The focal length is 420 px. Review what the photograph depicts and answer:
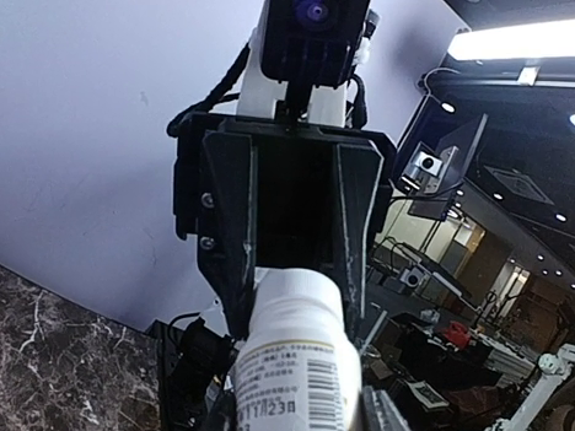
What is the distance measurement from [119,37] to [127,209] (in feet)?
1.053

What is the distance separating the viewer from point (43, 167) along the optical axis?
693mm

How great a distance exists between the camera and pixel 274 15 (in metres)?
0.138

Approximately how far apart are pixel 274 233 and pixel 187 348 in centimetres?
46.9

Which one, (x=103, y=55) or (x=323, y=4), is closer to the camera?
(x=323, y=4)

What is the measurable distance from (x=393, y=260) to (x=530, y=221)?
479.0 cm

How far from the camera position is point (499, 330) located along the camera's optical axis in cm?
470.5

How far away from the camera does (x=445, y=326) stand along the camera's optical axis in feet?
13.350

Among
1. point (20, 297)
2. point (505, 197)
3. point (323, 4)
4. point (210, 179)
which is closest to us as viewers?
point (323, 4)

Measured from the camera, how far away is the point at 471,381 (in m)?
3.429

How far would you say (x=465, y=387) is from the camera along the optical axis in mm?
3418

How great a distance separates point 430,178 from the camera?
35.08 inches

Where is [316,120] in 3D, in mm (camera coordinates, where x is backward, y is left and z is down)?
(-189, -13, -43)

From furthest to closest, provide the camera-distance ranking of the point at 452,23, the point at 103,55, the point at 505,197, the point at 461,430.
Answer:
the point at 505,197 > the point at 461,430 > the point at 452,23 > the point at 103,55

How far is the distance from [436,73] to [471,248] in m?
4.440

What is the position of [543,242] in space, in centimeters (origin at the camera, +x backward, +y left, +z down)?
(-488.8, -339.2, 40.4)

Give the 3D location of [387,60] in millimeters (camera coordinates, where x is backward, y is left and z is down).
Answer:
(-833, -212, -326)

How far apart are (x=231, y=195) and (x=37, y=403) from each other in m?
0.476

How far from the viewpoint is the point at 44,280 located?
74.6cm

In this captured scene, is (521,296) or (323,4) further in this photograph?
(521,296)

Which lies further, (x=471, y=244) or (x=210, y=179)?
(x=471, y=244)

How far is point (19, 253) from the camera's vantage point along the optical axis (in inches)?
28.22

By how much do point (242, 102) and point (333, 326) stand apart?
0.389 ft
